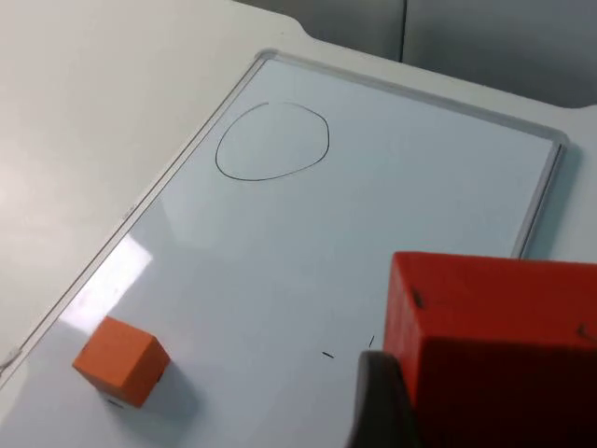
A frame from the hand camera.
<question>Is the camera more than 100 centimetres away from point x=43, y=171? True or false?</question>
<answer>False.</answer>
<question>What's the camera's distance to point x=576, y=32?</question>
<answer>Approximately 65.9 centimetres.</answer>
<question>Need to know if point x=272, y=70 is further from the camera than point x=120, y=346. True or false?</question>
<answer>True.</answer>
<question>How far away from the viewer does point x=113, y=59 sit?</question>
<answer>Approximately 76.8 centimetres.</answer>
